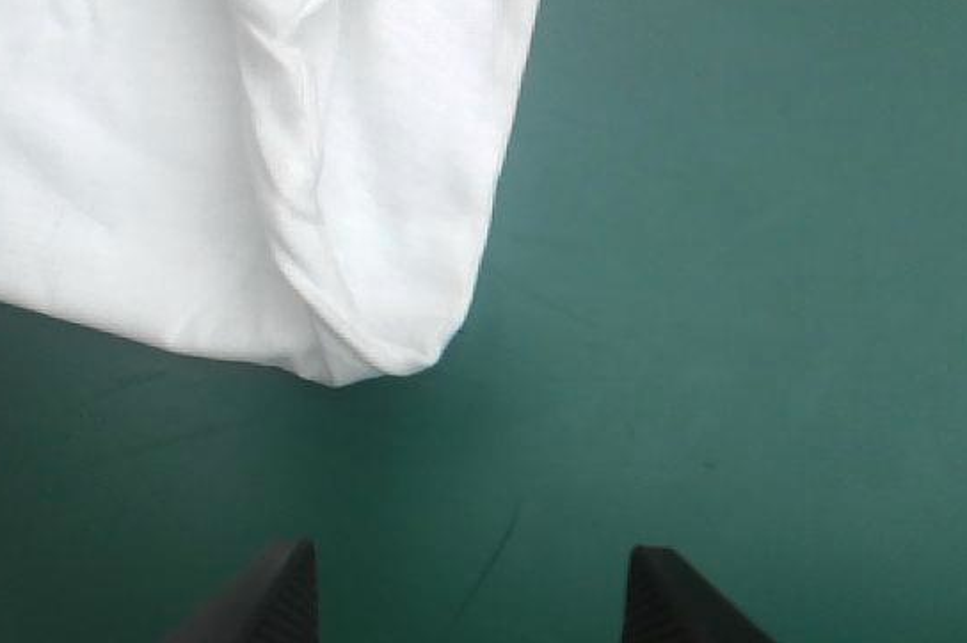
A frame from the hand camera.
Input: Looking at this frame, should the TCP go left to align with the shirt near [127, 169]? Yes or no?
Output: Yes.
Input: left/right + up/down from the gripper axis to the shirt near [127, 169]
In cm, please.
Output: Go 8.7 centimetres left and 4.3 centimetres up.
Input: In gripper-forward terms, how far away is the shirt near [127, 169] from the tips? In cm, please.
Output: 12.4 centimetres in the pointing direction.
